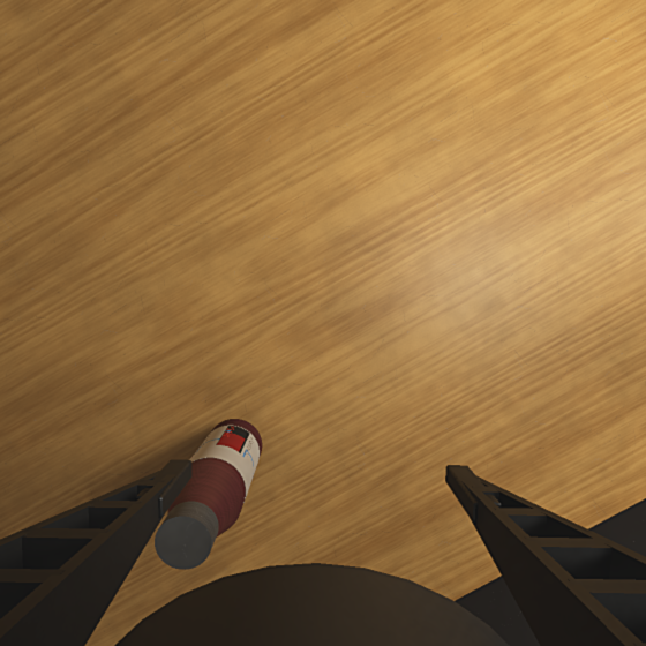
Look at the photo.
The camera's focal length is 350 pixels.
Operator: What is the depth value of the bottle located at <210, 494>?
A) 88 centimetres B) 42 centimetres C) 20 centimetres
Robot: C
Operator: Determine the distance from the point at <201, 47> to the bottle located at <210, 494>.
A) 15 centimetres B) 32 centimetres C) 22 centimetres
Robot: B
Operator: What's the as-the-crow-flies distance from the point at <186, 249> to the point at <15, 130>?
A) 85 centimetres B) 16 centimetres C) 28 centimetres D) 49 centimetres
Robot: B
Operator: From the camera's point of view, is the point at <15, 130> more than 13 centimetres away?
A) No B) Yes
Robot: B
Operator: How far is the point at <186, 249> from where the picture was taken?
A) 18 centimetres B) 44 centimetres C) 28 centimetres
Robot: C
